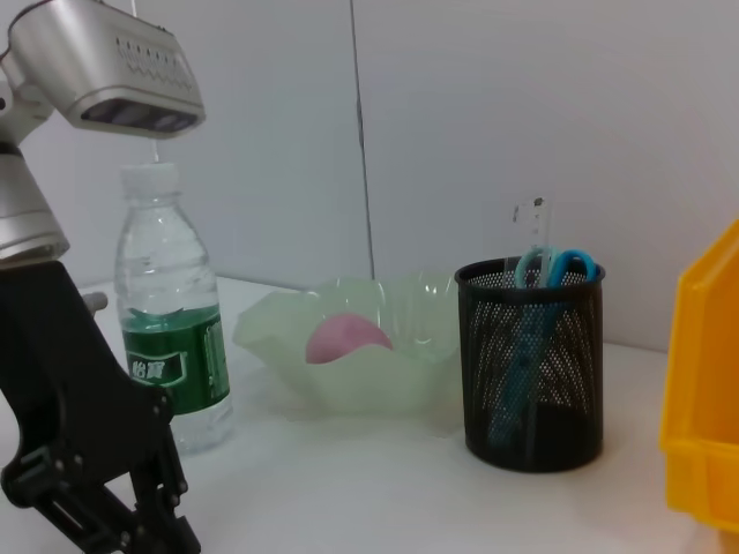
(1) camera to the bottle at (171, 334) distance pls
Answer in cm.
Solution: Maybe 41 centimeters.
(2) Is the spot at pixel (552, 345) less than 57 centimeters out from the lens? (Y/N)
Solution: Y
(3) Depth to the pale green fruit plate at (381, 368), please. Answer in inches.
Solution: 17 inches, roughly.
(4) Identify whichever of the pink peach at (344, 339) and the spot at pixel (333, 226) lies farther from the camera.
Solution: My answer is the spot at pixel (333, 226).
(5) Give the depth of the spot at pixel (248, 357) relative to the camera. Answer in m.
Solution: About 0.60 meters from the camera.
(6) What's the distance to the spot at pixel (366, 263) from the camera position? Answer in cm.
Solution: 74 centimeters.
